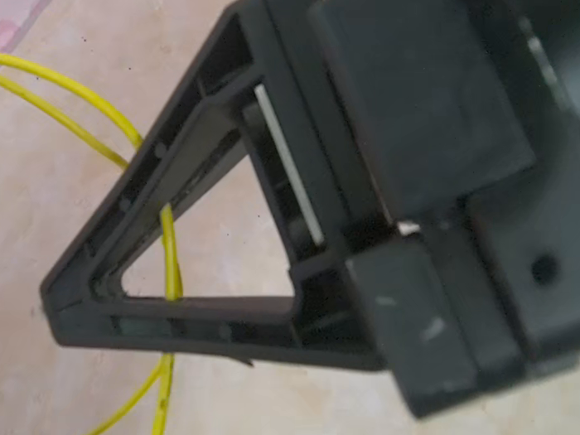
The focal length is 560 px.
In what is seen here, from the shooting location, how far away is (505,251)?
6.4 centimetres

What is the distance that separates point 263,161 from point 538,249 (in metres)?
0.055

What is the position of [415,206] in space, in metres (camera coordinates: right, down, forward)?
(0.014, -0.001, 0.066)

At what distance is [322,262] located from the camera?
0.310 feet

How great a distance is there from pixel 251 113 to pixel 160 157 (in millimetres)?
23

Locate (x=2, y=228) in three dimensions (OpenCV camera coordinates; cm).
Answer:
(-24.9, 0.8, 46.2)

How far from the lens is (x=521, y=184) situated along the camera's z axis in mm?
63

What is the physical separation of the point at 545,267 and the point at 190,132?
67 mm

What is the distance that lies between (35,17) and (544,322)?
2.193ft

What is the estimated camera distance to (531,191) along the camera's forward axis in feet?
0.207

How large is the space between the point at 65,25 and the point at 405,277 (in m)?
0.598

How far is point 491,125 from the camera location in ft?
0.209

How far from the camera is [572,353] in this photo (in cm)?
6.3

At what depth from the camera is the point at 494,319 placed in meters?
0.066

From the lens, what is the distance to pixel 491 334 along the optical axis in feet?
0.216

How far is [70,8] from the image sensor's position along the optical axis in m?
0.583

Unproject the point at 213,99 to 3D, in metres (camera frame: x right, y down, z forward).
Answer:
(-0.015, -0.020, 0.101)
